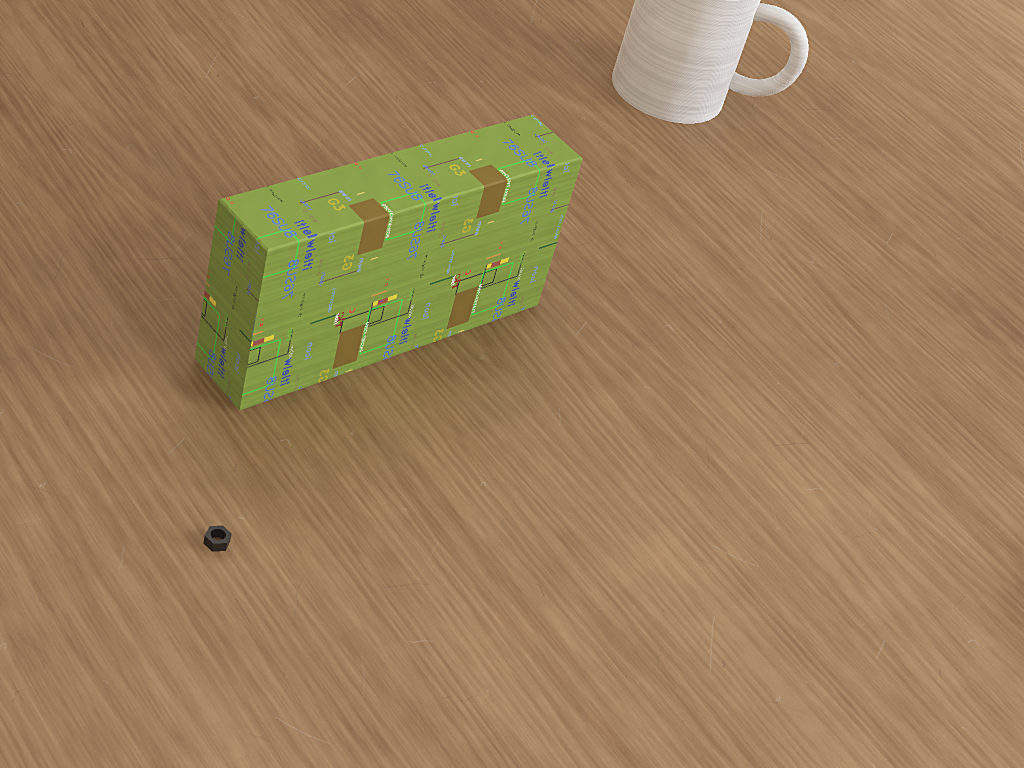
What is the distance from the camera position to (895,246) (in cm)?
101.6

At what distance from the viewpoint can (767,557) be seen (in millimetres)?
808

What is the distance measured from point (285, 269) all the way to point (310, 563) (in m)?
0.122

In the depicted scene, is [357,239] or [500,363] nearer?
[357,239]

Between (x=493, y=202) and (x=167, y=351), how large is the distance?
0.528 feet

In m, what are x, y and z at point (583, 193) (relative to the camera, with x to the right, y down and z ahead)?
(0.039, -0.103, 0.985)

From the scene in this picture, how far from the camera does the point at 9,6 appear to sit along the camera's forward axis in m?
0.993

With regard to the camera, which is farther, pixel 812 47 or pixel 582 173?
pixel 812 47

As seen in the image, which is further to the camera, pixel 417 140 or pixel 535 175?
pixel 417 140

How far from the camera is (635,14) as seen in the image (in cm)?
104.3

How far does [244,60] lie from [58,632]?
41.8cm

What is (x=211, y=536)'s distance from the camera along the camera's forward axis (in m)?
0.741

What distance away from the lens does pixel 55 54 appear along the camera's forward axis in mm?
969

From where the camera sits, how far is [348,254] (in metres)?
0.777

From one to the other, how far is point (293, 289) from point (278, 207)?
35 millimetres

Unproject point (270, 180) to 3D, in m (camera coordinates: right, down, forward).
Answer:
(-0.123, -0.104, 0.930)

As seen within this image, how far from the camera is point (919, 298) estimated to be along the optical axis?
0.983m
